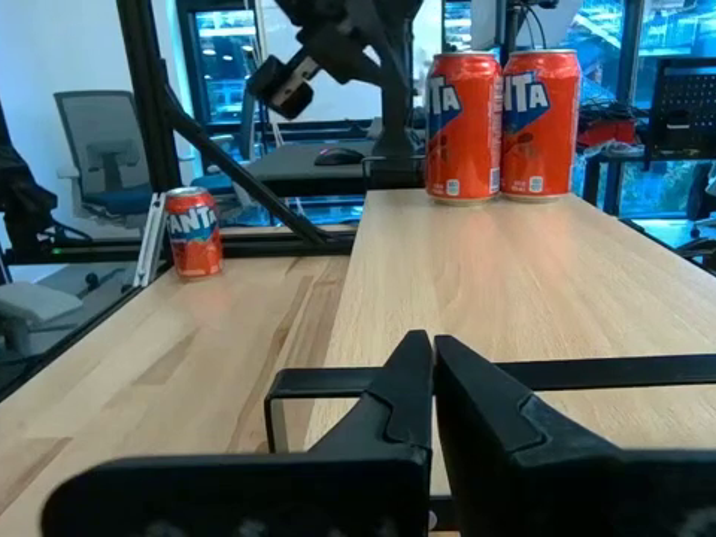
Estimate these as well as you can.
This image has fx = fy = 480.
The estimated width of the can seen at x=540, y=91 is 2.4 in.
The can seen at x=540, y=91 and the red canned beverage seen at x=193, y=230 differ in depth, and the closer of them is the can.
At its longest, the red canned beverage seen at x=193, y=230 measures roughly 5.0 in.
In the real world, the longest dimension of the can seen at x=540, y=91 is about 4.7 in.
